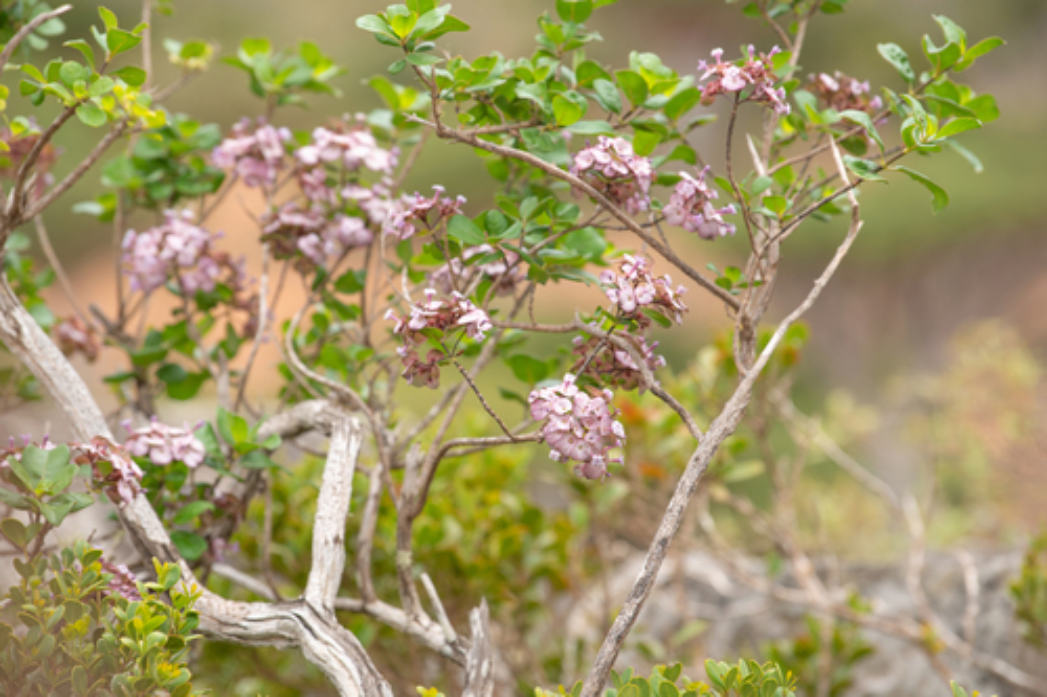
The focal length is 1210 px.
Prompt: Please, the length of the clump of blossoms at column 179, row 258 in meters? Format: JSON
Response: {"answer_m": 0.059}

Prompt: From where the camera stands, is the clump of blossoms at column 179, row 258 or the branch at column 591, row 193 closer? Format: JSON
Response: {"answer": "branch"}

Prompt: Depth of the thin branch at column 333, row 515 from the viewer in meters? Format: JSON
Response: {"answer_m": 0.522}

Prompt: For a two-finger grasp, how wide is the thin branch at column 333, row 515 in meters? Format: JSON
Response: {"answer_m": 0.013}

